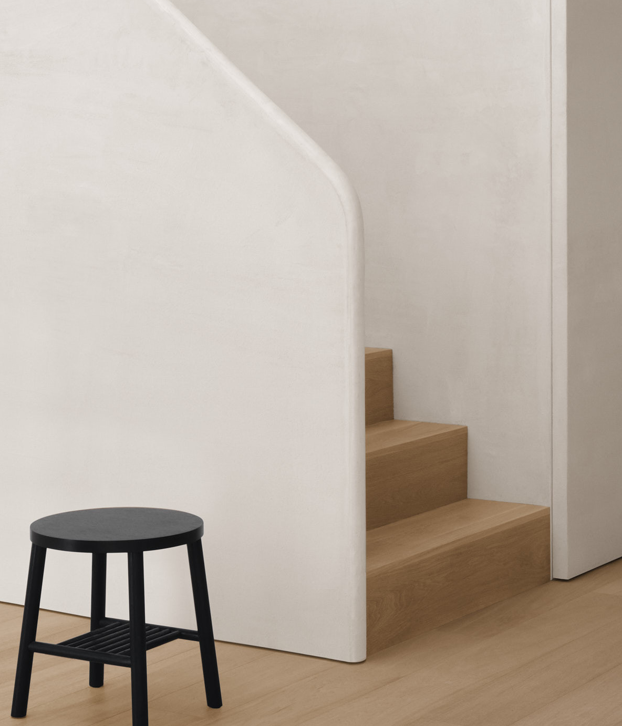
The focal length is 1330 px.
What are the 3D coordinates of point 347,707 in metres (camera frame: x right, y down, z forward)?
(0.07, 0.69, 2.68)

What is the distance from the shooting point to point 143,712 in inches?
99.6

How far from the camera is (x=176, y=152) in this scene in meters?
3.08

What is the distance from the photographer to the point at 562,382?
11.7 ft

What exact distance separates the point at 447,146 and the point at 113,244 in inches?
40.2

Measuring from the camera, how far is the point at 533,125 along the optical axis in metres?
3.53

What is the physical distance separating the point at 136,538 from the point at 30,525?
0.58 m

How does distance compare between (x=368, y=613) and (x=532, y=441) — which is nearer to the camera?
(x=368, y=613)

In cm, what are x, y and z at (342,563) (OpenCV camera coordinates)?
(7, 44, 294)

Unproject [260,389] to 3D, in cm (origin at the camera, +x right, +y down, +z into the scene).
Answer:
(-11, 6, 302)

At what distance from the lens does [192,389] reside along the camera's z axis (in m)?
3.13

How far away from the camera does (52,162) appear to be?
329cm

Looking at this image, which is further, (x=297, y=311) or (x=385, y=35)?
(x=385, y=35)

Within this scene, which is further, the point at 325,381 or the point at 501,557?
the point at 501,557

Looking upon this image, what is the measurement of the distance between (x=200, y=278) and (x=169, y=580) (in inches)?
28.6

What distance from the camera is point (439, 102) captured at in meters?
3.69

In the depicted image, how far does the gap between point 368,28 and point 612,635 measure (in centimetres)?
181

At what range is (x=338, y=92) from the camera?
12.7 ft

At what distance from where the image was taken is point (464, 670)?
9.52 ft

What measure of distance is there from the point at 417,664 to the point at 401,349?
44.9 inches

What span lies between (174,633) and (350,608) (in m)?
0.44
